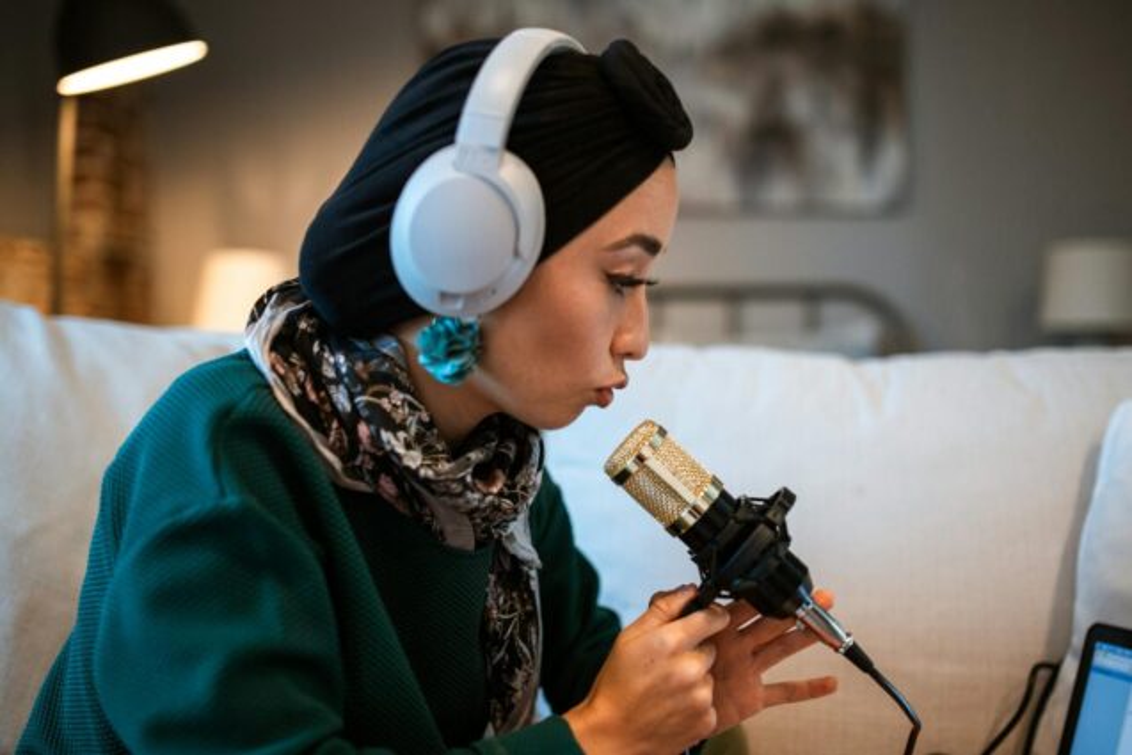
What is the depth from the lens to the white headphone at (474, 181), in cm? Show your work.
Edge pixels: (511, 32), (449, 318)
True size across the view: about 18.5 cm
Apparent size = sqrt((511 - 449)^2 + (318 - 32)^2) = 293 px
Focal length: about 1010 px
Distance from the camera = focal length * true size / apparent size = 1010 * 18.5 / 293 = 63.8 cm
